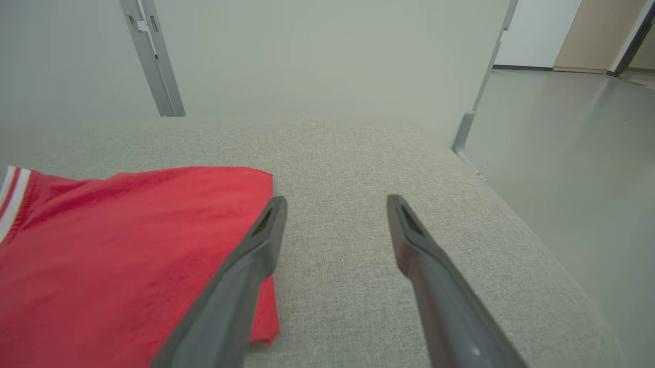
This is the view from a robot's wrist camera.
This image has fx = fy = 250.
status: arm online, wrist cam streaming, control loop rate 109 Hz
1. Is the distance from the camera to the spot at (472, 234) greater than the distance to the spot at (582, 16)? Write 1 for yes and 0 for no.
0
2. Distance to the spot at (139, 248) exceeds distance to the spot at (250, 289) by how much? Reply in plain English.
Depth difference is 10.0 centimetres.
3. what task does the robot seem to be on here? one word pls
Folding
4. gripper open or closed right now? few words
It's open
5. Give me the range from the camera to the garment at (128, 240). Reply in plain English.
17.7 centimetres from the camera.
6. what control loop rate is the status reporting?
The control loop rate is 109 Hz.
7. How far are the spot at (435, 173) and the garment at (128, 240) from each other? Reply in plain English.
roughly 32.5 centimetres
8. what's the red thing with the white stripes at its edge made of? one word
Fabric
